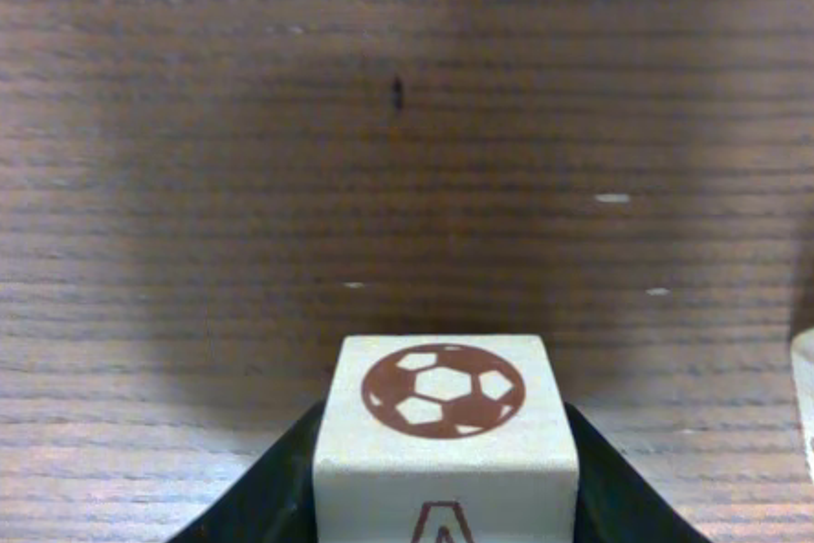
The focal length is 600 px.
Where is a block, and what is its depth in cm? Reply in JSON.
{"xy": [444, 461], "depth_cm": 6.9}
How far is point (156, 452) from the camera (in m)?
0.101
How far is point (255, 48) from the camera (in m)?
0.091
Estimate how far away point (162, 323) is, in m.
0.098
